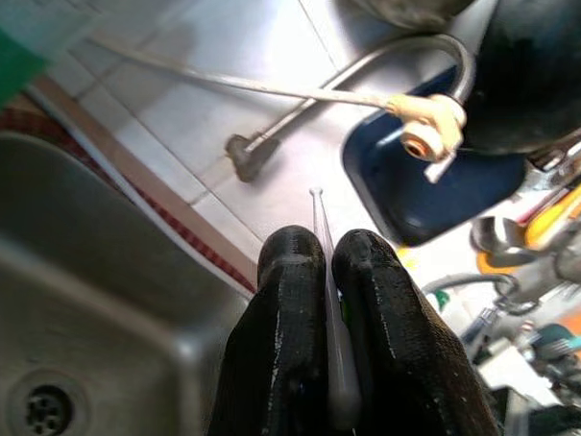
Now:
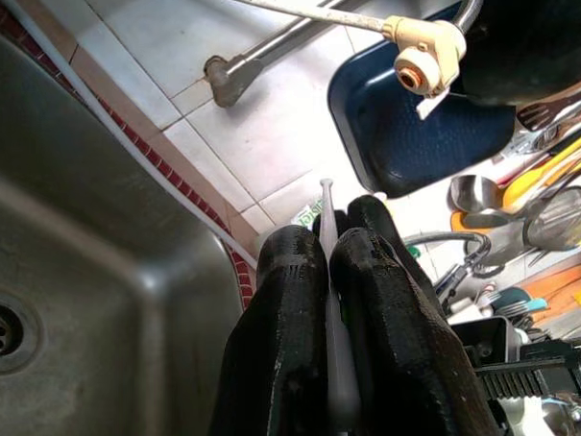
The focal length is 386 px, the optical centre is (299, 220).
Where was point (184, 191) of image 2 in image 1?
[213, 260]
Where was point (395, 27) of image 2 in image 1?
[397, 105]
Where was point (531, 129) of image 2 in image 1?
[543, 169]
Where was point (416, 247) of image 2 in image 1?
[444, 291]
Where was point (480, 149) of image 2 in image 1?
[495, 193]
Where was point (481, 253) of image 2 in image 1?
[510, 295]
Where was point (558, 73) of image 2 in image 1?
[559, 123]
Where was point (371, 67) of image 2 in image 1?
[380, 130]
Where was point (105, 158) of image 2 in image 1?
[141, 239]
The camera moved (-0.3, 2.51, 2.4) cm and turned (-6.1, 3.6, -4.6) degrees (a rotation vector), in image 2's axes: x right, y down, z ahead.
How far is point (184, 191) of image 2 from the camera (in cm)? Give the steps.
Same point in image 1: (213, 260)
Lens distortion: small
Without the rotation = (213, 260) rotated by (6.1, -3.6, 4.6) degrees = (186, 211)
Shift in y = 211 − 191 = 20 px
Pixels from centre = 211 − 220 = -9 px
Depth = (focal length × move down − pixels from centre × move ahead) / shift = (386 × 2.51 − (-9) × 2.4) / 20 = (968.86 − (-21.6)) / 20 = 990.46 / 20 = 49.5 cm
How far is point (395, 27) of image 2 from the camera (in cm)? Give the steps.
Same point in image 1: (397, 105)
Lens distortion: small
Without the rotation = (397, 105) rotated by (6.1, -3.6, 4.6) degrees = (385, 68)
Shift in y = 68 − 27 = 41 px
Pixels from centre = 68 − 220 = -152 px
Depth = (focal length × move down − pixels from centre × move ahead) / shift = (386 × 2.51 − (-152) × 2.4) / 41 = (968.86 − (-364.8)) / 41 = 1333.66 / 41 = 32.5 cm
